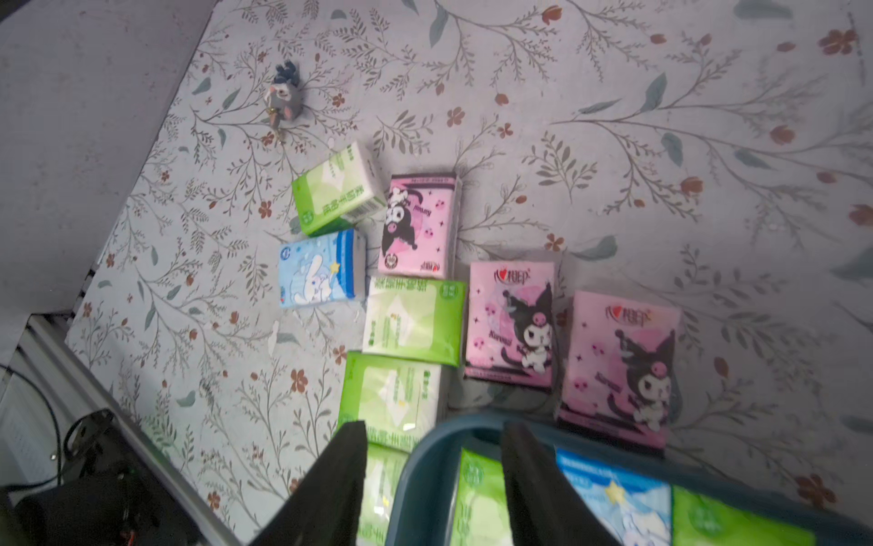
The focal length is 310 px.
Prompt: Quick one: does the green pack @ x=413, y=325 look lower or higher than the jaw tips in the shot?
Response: Higher

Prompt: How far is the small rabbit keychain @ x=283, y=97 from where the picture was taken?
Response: ~29.6 centimetres

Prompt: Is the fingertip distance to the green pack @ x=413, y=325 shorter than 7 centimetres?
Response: No

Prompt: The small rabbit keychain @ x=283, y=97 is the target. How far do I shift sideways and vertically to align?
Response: 14.7 centimetres to the left, 9.3 centimetres up

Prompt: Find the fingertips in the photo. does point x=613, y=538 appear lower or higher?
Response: Lower

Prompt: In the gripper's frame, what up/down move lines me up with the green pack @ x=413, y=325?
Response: 3.7 centimetres down

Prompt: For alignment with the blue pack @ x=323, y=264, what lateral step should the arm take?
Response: 8.9 centimetres to the left

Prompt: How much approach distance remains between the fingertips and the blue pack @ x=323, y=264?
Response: ~15.6 centimetres

